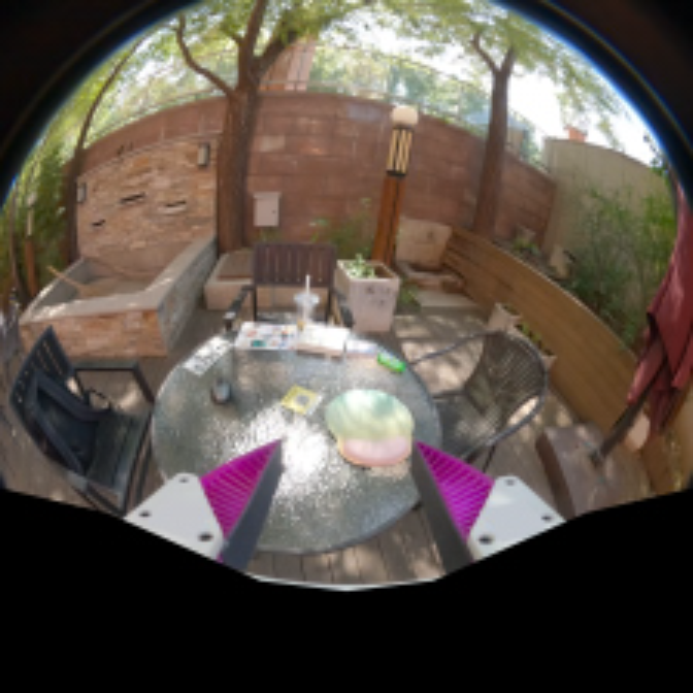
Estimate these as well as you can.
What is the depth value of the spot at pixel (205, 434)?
0.57 meters

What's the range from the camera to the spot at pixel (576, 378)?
1.79 meters

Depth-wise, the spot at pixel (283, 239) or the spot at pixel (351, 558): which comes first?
The spot at pixel (351, 558)

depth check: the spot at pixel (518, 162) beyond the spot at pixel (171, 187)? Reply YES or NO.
YES

